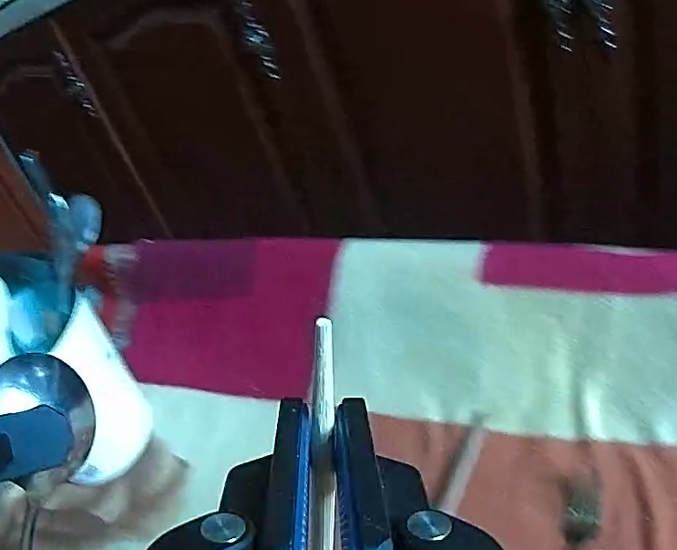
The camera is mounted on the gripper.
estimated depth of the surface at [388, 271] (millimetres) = 352
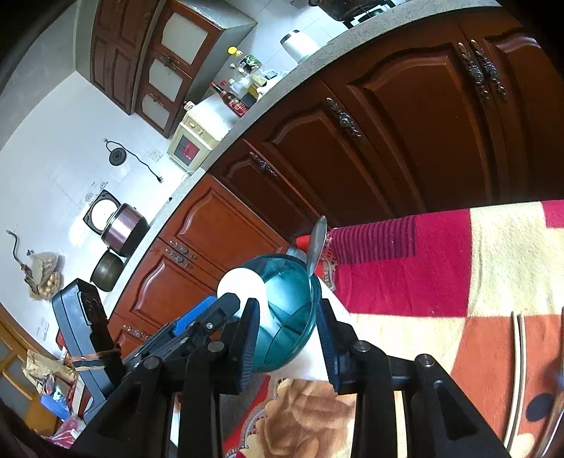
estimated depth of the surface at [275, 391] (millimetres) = 274
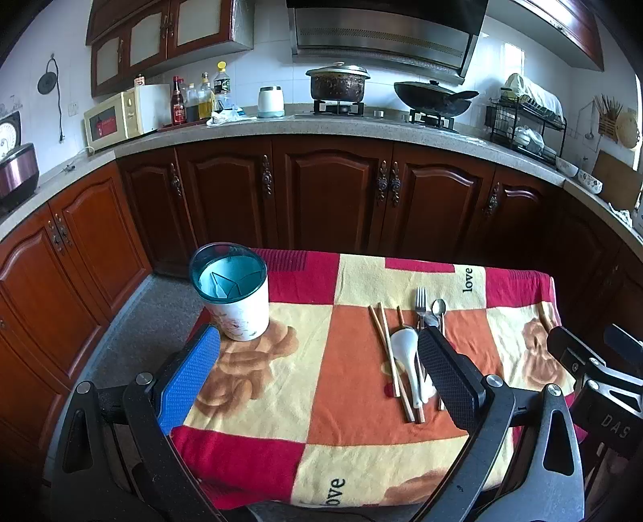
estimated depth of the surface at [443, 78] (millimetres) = 903
